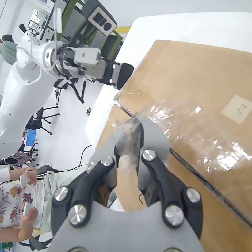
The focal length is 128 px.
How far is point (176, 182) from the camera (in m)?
0.077
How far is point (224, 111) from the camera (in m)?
0.114
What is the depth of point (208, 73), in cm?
13.1
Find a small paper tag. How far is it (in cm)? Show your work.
Location: (238, 109)
Edges: (230, 118), (246, 99)
Apparent size = sqrt((246 - 230)^2 + (118 - 99)^2) = 25 px
Physical size: about 2.1 cm
Distance = focal length * physical size / apparent size = 128 * 2.1 / 25 = 10.8 cm
